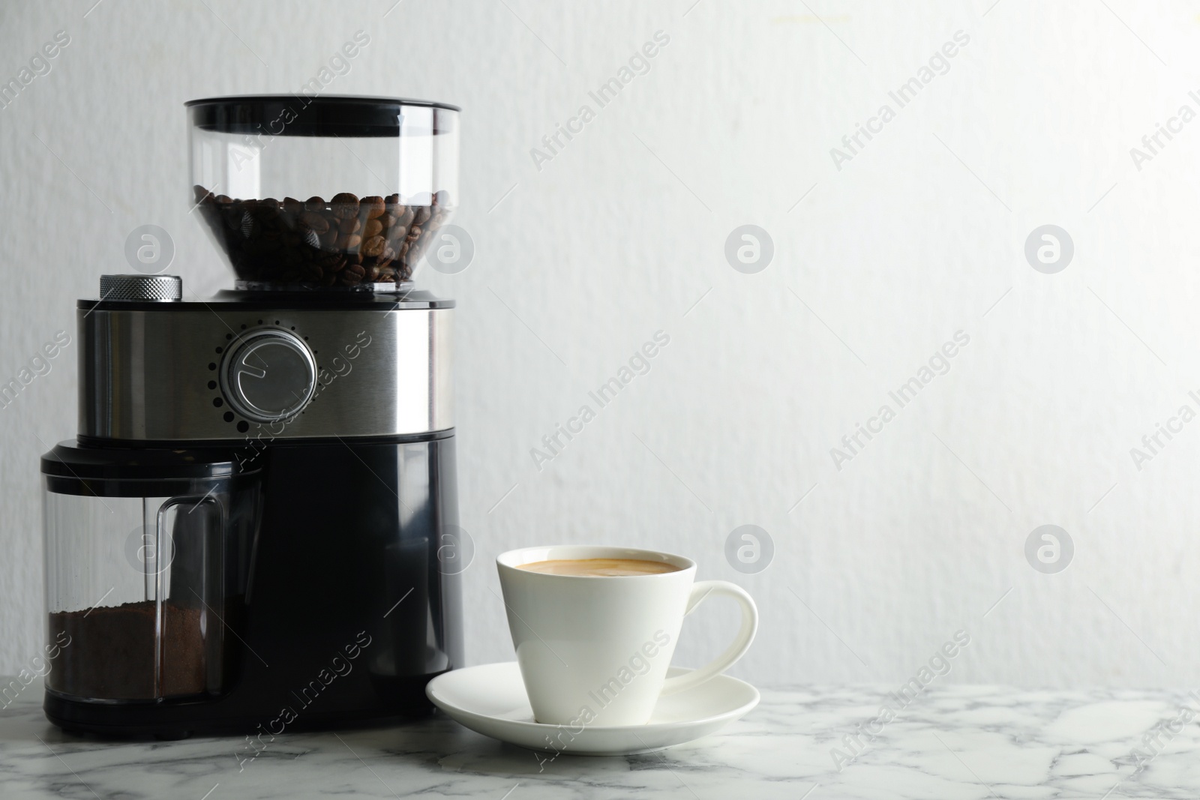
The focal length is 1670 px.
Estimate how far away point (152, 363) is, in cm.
68.2
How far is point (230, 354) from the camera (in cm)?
68.4
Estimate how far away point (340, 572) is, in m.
0.705
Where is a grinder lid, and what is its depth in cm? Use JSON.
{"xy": [311, 115], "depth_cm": 71.4}
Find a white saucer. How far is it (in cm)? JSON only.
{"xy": [516, 721], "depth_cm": 67.2}
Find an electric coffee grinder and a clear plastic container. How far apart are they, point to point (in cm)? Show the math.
Electric coffee grinder: pixel (267, 445), depth ≈ 69.7 cm
Clear plastic container: pixel (322, 186), depth ≈ 73.0 cm
Gap across the image ≈ 11.4 cm
Depth gap = 73.0 - 69.7 = 3.3 cm
Straight-line distance = √(gap across the image² + depth gap²) = √(11.4² + 3.3²) = 11.9 cm
